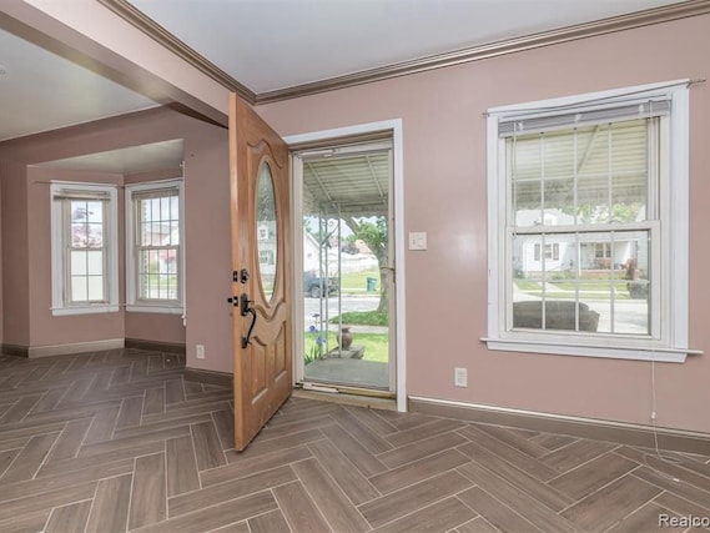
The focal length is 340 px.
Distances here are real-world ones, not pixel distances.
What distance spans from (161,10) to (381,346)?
133 inches

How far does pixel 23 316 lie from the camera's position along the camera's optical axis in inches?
151

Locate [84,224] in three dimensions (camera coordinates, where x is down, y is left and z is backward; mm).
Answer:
(-542, 3476, -4124)

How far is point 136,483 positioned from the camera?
167cm

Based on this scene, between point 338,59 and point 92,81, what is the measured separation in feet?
6.36

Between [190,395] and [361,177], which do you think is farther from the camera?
[361,177]

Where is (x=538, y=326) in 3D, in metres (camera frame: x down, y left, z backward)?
(0.41, -1.24, -2.36)

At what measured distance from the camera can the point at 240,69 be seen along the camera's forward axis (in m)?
2.45

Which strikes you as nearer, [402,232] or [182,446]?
[182,446]

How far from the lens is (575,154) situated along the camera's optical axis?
2274mm

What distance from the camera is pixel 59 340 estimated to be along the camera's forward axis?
3917mm

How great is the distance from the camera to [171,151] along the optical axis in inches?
135

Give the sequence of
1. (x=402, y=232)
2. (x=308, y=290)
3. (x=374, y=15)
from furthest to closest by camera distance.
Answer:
(x=308, y=290) > (x=402, y=232) > (x=374, y=15)

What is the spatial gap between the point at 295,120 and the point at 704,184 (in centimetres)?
269

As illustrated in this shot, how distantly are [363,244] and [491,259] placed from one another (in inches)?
55.7

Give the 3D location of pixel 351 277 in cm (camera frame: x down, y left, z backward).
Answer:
(12, 5, -358)

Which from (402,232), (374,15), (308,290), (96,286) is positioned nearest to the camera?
(374,15)

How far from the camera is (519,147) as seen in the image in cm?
237

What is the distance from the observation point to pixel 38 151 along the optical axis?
374 cm

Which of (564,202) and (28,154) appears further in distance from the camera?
(28,154)

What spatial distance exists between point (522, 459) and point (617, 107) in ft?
7.09

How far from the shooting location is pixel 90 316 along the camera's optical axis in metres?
4.09

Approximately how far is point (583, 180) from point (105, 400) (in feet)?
12.8
